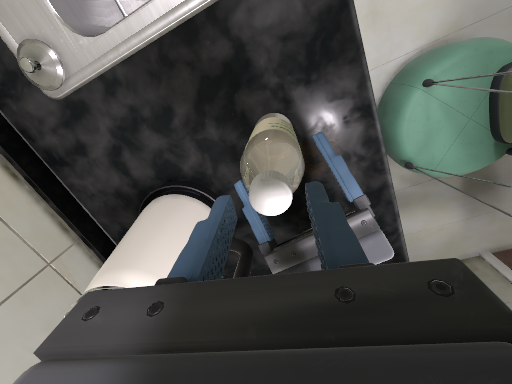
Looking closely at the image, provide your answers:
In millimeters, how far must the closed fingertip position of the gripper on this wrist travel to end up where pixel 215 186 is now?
272

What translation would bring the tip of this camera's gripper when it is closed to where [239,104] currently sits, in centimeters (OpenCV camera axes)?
(-3.4, -14.0, 19.2)

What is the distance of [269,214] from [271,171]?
0.106ft

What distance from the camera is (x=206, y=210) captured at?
0.38m

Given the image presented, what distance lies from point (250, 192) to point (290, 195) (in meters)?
0.03

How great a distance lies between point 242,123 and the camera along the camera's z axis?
357 millimetres

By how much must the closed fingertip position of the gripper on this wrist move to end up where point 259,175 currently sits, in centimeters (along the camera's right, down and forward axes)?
(-0.6, -1.9, 1.5)

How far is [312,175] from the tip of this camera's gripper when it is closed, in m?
0.25

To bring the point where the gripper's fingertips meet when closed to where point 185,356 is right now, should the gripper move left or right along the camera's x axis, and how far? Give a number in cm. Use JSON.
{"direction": "left", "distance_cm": 2.5}

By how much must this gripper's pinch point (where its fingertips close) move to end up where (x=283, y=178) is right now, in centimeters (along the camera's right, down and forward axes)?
(1.1, -1.6, 0.9)

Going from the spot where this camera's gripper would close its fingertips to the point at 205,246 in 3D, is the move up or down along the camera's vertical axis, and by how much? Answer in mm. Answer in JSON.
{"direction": "down", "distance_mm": 19}

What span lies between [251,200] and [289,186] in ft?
0.10

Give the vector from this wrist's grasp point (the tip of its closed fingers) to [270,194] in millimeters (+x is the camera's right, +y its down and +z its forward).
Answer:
(1, -5, 10)

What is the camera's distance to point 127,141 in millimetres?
386

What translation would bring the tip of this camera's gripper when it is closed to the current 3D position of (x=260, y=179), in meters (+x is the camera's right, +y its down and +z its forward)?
(-0.006, -0.015, 0.006)

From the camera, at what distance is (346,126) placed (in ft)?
1.14

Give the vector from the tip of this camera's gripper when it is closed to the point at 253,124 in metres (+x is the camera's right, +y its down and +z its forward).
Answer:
(-0.013, -0.113, 0.204)

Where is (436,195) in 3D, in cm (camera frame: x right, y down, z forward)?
(98.2, 1.9, 122.8)

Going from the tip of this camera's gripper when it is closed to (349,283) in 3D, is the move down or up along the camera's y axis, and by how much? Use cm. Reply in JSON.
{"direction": "down", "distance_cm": 1.6}

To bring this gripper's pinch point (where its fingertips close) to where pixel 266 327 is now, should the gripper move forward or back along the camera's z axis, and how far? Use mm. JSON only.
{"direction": "back", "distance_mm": 101}
